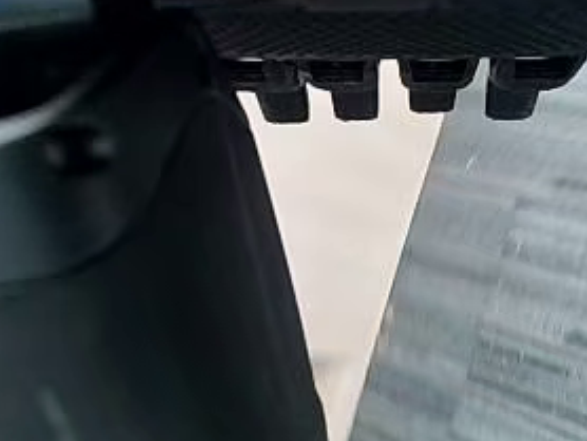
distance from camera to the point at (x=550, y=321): 59.5 cm
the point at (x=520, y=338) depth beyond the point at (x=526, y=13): 54.2 cm
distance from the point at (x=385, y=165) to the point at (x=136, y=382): 62.7 cm
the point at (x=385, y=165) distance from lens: 67.2 cm
